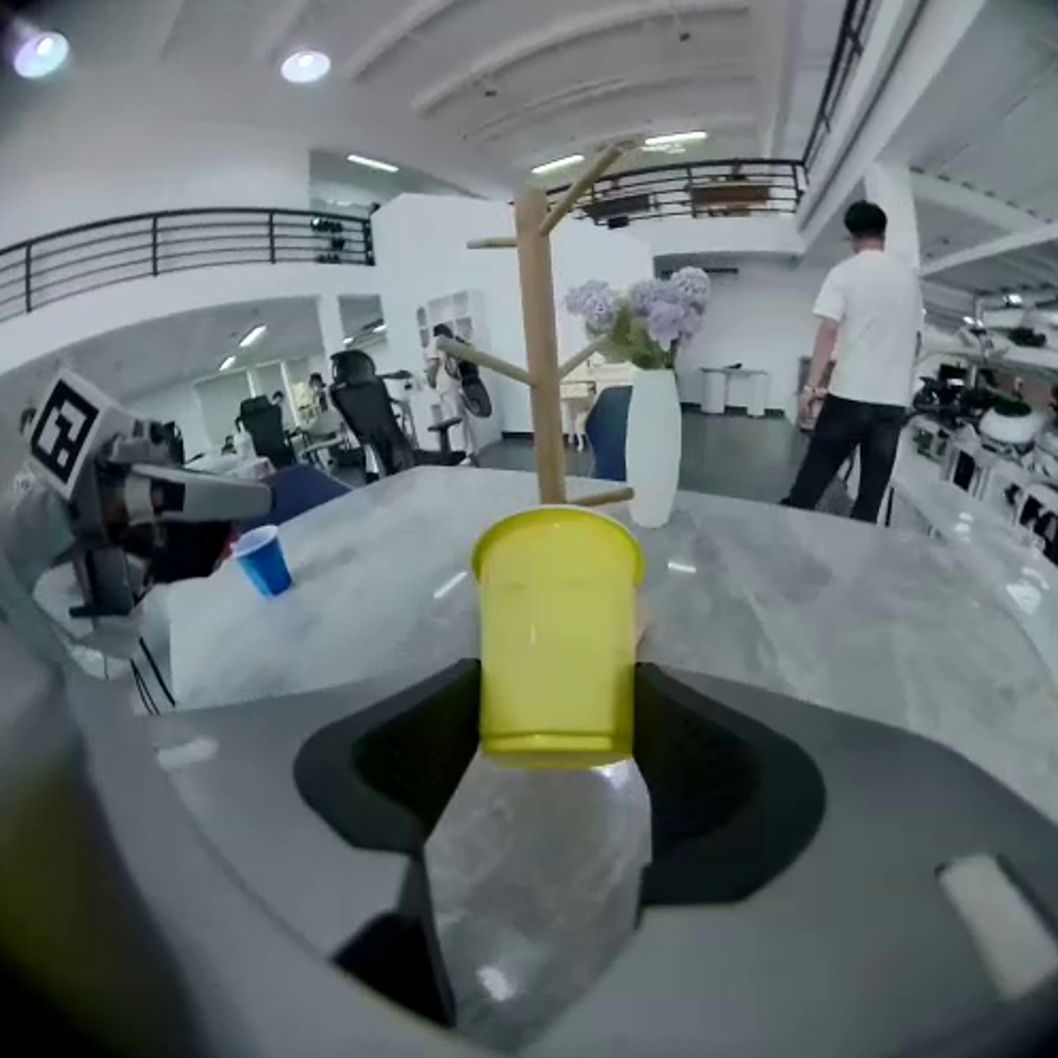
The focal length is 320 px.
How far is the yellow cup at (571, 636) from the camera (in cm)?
10.0
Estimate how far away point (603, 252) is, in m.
2.65
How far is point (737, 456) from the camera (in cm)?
294.7
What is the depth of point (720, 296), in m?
3.74
